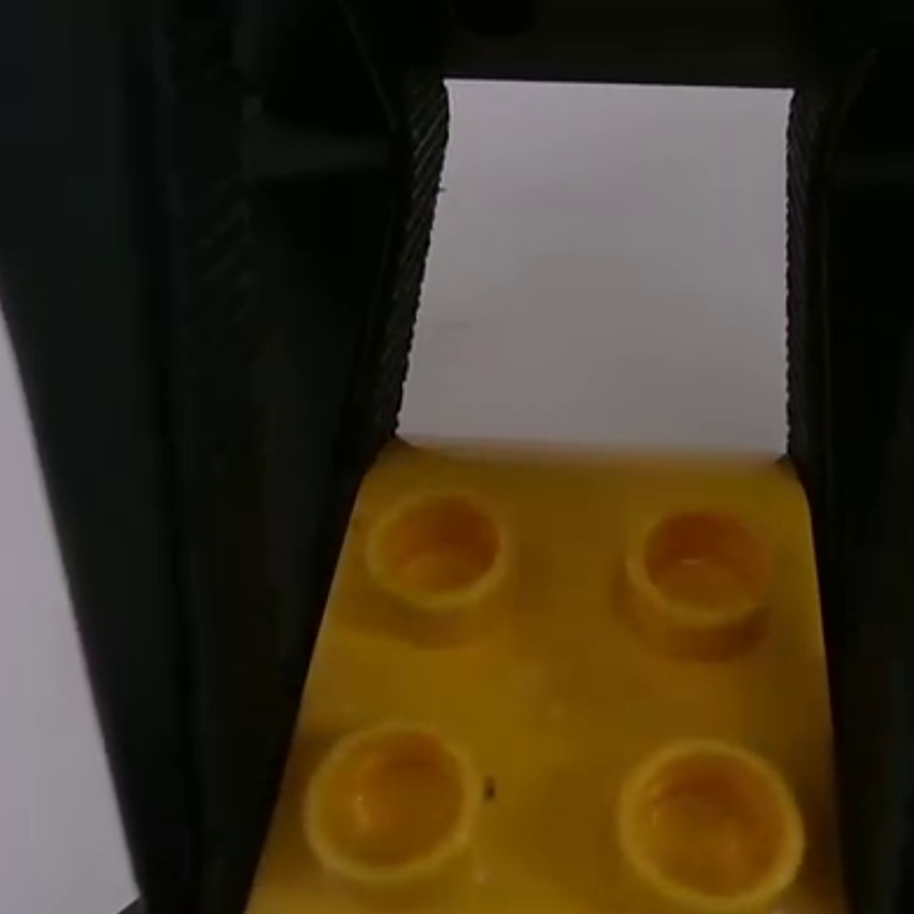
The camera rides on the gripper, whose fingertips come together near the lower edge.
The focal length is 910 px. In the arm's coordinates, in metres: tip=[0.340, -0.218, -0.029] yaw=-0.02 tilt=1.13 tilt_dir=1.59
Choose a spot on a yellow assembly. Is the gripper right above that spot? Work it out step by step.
Yellow assembly: at (563, 710)
Going straight down, the gripper lands at: (538, 887)
Gap right in the picture ≈ 0.005 m
Gap up in the picture ≈ -0.005 m (measured in the arm's xy plane; from this camera angle, the point appears above the landing spot)
Picture right, in the arm's axes = (cos(yaw), sin(yaw)) = (cos(-0.02), sin(-0.02)) = (1.000, -0.020)
Picture up, in the arm's axes = (-sin(yaw), cos(yaw)) = (0.020, 1.000)
Move = gap right · picture right + gap up · picture up = 0.005 · (1.000, -0.020) + (-0.005) · (0.020, 1.000) = (0.005, -0.005) m
Target = tip + move = (0.340, -0.218) + (0.005, -0.005) = (0.345, -0.223) m
Length of the move = √(0.005² + (-0.005)²) = 0.007 m
Lined up (within 0.02 m)? 0.007 < 0.02, so yes
